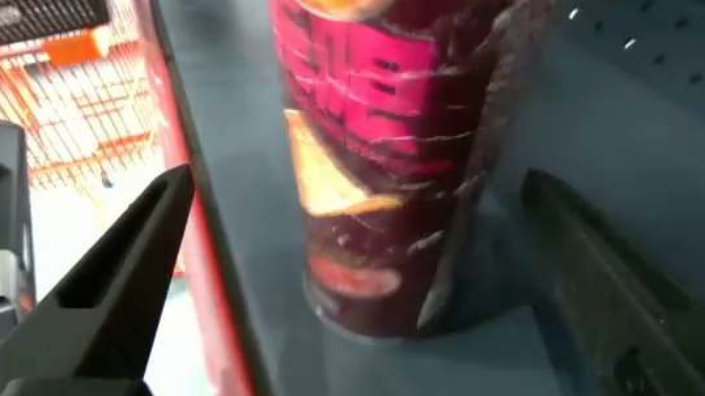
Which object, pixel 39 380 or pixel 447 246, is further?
pixel 447 246

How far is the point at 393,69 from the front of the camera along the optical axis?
0.286 ft

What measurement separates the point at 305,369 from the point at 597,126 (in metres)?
0.24

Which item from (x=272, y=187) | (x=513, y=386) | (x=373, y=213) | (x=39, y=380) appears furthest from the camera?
(x=272, y=187)

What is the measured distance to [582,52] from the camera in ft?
1.07

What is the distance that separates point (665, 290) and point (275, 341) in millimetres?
144

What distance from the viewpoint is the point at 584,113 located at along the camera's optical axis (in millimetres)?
289

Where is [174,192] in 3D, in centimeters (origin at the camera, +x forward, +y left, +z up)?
(10.5, 4.5, 0.1)

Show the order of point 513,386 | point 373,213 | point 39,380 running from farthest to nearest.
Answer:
point 513,386
point 373,213
point 39,380

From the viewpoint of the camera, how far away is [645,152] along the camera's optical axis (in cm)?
26.7

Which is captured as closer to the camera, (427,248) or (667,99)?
(427,248)

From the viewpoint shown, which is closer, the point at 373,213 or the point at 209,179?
the point at 373,213

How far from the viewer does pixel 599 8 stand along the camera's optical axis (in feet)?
1.00

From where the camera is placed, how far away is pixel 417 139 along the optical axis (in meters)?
0.10

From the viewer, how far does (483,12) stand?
0.257 ft

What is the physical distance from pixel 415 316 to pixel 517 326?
0.06 metres

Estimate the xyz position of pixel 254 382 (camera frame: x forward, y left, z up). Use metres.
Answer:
(0.172, 0.040, -0.075)

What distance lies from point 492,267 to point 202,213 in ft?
0.50

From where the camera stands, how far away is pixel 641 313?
79mm

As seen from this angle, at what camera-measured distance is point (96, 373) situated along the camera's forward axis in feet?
0.22

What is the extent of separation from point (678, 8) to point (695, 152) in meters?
0.09

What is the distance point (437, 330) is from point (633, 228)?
124 millimetres

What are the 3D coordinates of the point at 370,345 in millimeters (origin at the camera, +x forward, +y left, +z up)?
(186, -8, -64)
